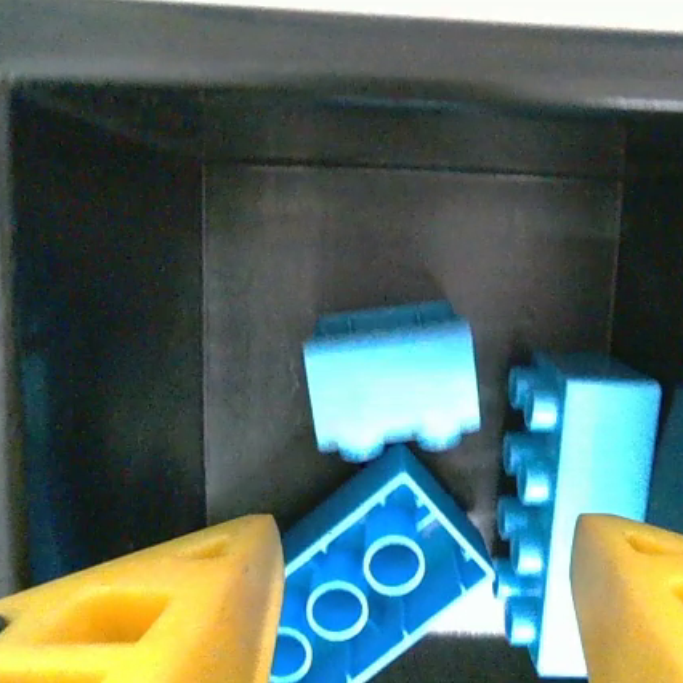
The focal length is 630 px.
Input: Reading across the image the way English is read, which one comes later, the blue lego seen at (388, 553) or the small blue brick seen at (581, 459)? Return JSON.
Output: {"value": "the small blue brick"}
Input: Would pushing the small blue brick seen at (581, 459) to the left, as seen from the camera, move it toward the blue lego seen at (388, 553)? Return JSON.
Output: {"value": "yes"}
